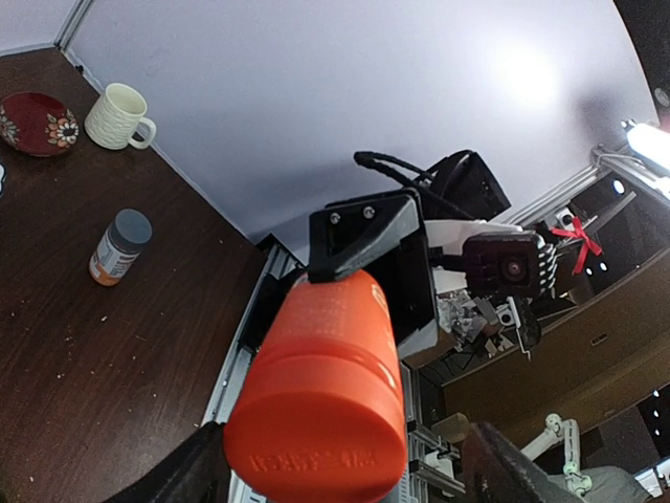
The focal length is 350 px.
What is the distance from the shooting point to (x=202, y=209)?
662mm

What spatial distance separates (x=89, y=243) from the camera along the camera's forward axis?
41.1 cm

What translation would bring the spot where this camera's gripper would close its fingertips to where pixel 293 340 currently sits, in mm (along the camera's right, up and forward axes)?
(-16, 30, 7)

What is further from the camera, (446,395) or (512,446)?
(446,395)

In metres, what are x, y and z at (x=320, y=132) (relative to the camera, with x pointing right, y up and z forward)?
(-0.046, 0.253, 0.660)

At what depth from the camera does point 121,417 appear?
0.33 meters

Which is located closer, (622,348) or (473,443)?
(473,443)

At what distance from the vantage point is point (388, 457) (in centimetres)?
8.1

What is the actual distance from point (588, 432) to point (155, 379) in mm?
3332

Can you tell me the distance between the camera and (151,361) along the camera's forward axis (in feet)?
1.33

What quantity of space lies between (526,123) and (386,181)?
0.32 m

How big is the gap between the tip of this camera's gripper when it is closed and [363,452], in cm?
1.4

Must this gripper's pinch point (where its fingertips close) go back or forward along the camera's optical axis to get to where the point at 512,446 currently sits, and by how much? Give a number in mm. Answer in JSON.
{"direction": "back", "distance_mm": 21}

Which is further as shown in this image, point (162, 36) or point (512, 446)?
point (162, 36)

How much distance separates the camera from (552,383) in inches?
92.03

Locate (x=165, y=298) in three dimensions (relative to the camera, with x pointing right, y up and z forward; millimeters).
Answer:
(-268, -54, 482)

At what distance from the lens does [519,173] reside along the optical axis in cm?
67.0

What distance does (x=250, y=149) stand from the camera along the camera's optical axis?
26.99 inches

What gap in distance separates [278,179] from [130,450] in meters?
0.57

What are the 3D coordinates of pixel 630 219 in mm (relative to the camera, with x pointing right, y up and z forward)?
(3816, 563, 3608)

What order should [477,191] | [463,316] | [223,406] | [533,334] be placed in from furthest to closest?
[463,316]
[533,334]
[223,406]
[477,191]

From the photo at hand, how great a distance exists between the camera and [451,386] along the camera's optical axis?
3.02 meters

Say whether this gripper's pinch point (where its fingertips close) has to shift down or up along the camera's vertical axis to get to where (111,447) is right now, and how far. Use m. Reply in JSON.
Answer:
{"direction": "down", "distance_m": 0.155}

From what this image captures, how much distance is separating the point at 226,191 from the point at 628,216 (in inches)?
197.33

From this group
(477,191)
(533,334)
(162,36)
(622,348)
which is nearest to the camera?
(477,191)

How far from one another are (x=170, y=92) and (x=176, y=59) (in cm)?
7.3

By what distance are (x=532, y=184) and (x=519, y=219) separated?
8.2 centimetres
